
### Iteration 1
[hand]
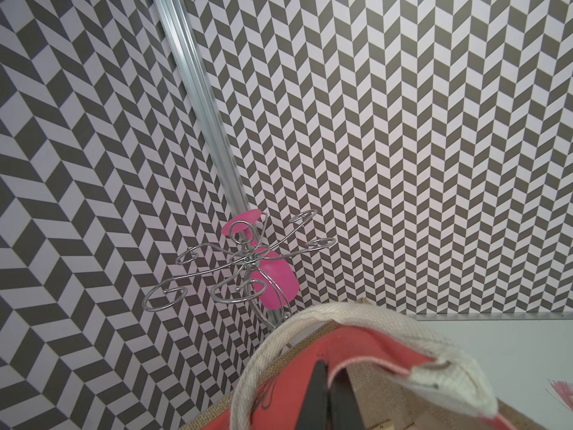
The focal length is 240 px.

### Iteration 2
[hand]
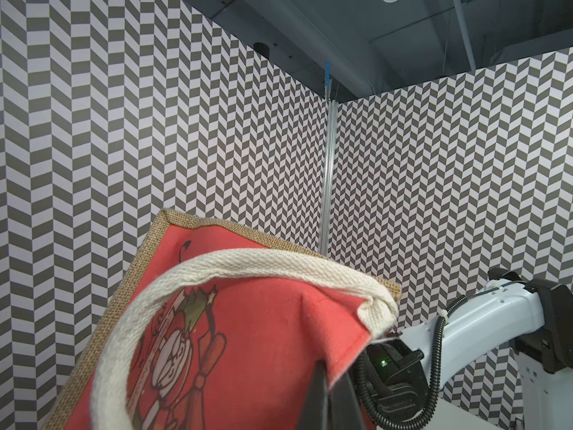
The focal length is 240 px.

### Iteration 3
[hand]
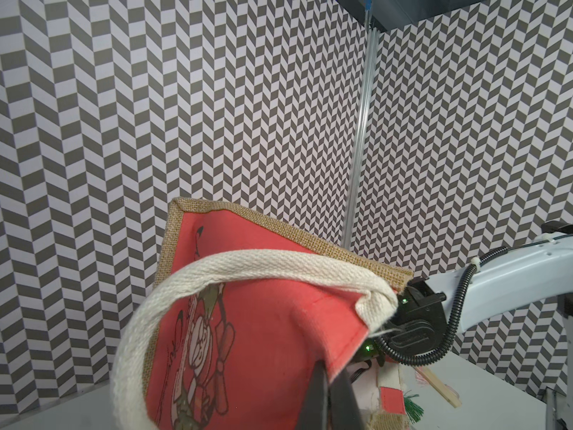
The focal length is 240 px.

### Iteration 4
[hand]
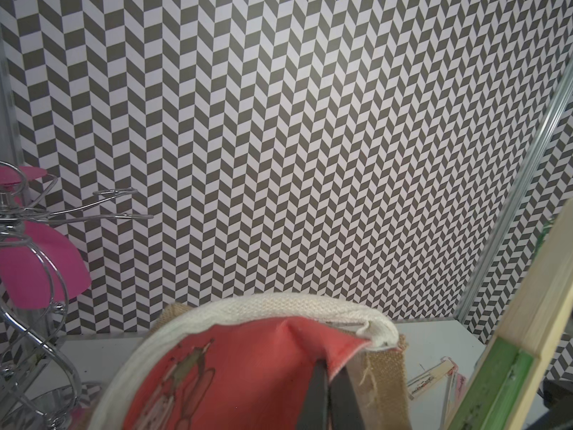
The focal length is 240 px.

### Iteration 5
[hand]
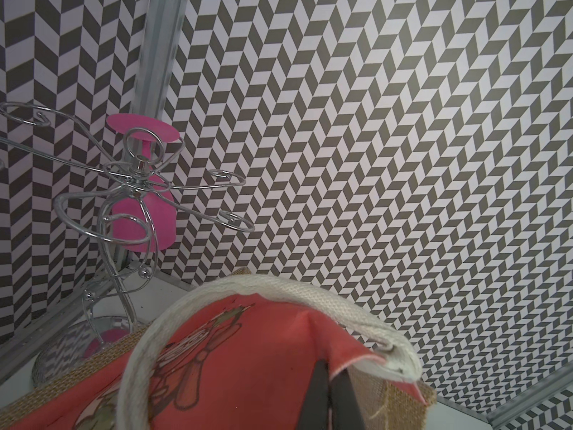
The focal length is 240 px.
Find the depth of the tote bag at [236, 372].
0.095 m
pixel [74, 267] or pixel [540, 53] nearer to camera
Pixel [540, 53]
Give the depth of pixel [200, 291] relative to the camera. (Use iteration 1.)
0.439 m
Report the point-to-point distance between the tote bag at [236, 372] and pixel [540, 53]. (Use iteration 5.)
0.545 m
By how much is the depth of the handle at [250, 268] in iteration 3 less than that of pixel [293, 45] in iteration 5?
0.266 m
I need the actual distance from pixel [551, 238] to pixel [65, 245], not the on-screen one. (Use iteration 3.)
0.745 m
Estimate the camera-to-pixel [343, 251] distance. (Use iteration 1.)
0.540 m
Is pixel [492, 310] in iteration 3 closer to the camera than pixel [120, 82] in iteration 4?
Yes
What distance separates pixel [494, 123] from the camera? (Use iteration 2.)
0.614 m
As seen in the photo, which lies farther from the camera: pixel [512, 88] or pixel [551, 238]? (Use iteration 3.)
Pixel [512, 88]
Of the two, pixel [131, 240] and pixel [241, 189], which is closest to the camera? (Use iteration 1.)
Pixel [131, 240]
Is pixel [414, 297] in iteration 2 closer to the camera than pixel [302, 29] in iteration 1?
No
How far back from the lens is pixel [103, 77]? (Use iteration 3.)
0.472 m
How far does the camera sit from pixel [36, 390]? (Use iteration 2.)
0.480 m
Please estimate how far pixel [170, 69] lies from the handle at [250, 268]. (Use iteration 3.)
0.551 m
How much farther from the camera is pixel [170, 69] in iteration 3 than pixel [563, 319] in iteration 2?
0.270 m
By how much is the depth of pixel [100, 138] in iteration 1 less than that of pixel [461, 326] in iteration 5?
0.209 m
